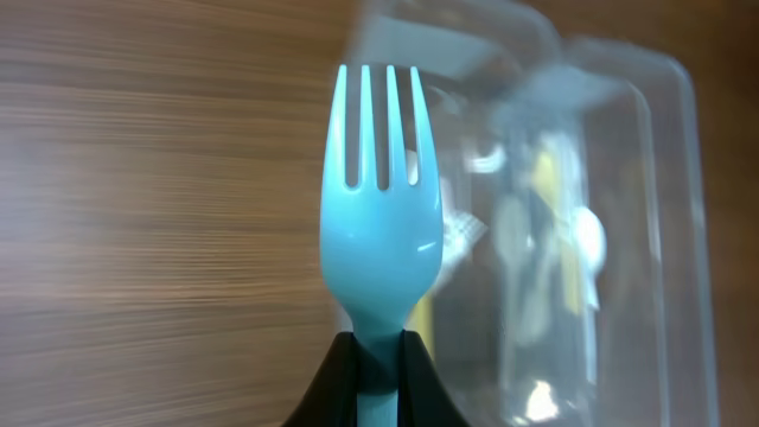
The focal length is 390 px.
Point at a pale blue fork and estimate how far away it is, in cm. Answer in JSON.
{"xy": [381, 239], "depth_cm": 7.9}
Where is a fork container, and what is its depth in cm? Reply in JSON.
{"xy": [573, 348], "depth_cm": 36.5}
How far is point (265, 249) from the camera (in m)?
0.271
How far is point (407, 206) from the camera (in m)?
0.079
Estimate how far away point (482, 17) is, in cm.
24.4
